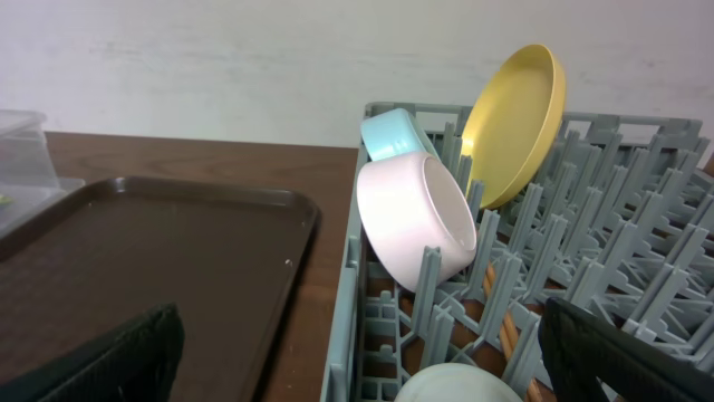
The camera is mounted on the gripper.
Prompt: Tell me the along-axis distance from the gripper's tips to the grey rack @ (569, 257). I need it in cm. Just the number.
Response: 23.3

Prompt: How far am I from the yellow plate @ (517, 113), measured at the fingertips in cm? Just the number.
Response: 38.0

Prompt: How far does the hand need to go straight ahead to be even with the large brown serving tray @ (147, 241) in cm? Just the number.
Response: 25.5

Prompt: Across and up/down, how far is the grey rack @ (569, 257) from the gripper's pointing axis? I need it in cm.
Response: 21.4 right, 13.1 down

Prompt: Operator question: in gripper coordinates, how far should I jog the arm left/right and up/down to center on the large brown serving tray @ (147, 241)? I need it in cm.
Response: 22.0 left, 12.8 down

